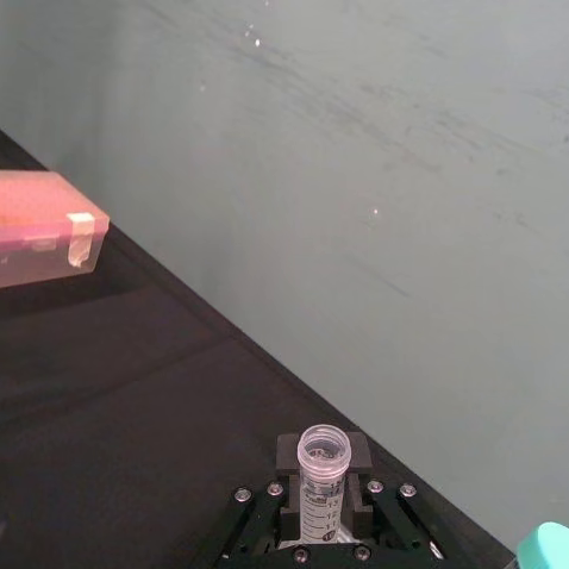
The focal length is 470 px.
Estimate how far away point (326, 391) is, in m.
0.81
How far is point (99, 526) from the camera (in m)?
0.25
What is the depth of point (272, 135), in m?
0.75
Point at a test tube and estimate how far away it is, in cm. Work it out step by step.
Position in the image: (324, 452)
Opposite edges: (300, 484), (344, 484)
Span in pixels = 344 - 300 = 44 px
Actual span ≈ 1.3 cm
Distance from the camera = focal length * actual span / span in pixels = 470 * 1.3 / 44 = 13.9 cm
